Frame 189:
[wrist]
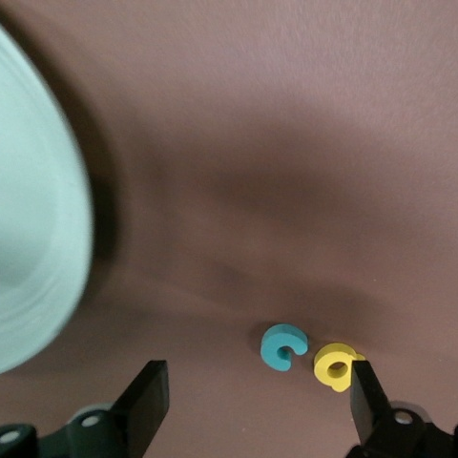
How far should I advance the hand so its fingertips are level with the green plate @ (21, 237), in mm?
16 mm.

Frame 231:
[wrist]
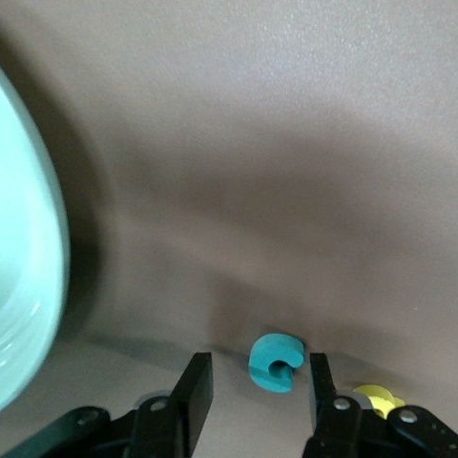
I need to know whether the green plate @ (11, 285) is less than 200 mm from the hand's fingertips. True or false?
True.

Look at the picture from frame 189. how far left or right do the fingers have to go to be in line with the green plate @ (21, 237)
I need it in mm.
115 mm left.

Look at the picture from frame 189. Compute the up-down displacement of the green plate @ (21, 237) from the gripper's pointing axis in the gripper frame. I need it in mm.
59 mm up.

